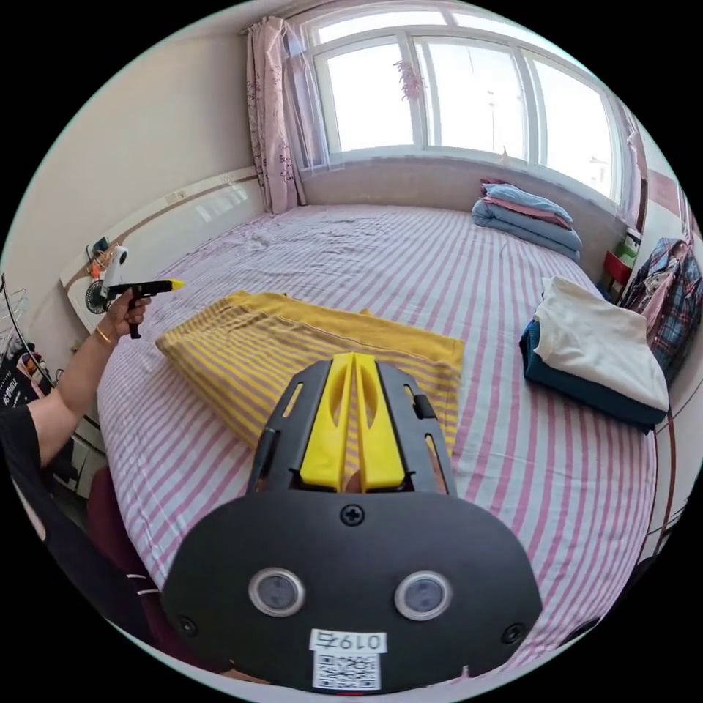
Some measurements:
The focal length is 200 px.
Give me the direct distance from the spot at 497,302 to the spot at 507,303. Measure in mm. Just the number. 40
From the camera, how far is the spot at 182,253? Measure in mm. Just the number. 1586
Find which of the spot at 255,205 and the spot at 216,277 lies farther from the camera. spot at 255,205
Depth-wise, which is further back, the spot at 211,479 or the spot at 396,301? spot at 396,301
is the camera less than 200 millimeters away from the spot at 507,303
(yes/no) No.
quick q: the spot at 497,302 under 280 millimeters from the cam? (yes/no) No.
